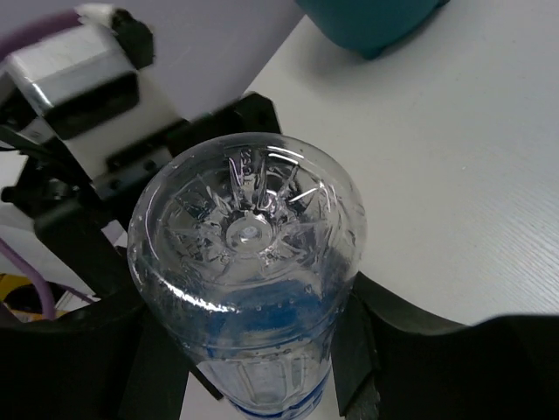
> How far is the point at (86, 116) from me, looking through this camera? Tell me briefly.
Roughly 16.2 cm.
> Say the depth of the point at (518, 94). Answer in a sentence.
The depth is 36.9 cm.
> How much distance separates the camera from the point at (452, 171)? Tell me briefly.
38.5 cm or so.
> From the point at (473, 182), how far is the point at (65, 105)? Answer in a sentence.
I'd say 37.4 cm.
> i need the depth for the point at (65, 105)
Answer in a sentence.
The depth is 14.5 cm.
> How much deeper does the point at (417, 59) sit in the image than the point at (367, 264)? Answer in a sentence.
The point at (417, 59) is 6.2 cm farther back.
